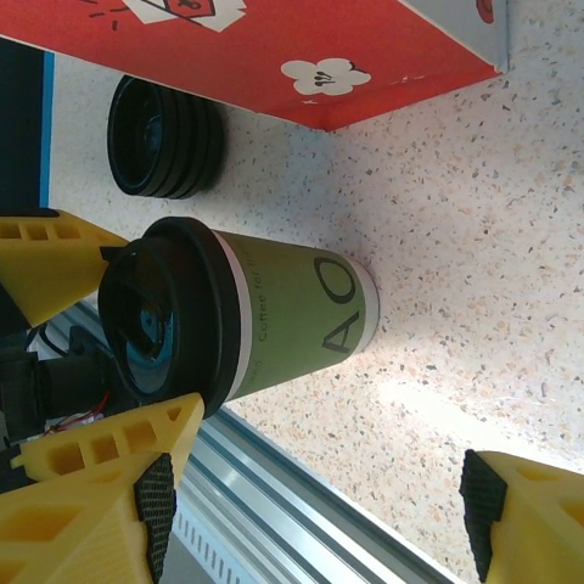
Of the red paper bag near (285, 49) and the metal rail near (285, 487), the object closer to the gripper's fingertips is the red paper bag.
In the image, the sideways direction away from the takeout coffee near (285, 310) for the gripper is right.
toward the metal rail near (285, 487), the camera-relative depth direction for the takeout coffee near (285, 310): farther
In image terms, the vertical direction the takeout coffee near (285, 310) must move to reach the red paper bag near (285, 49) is up.
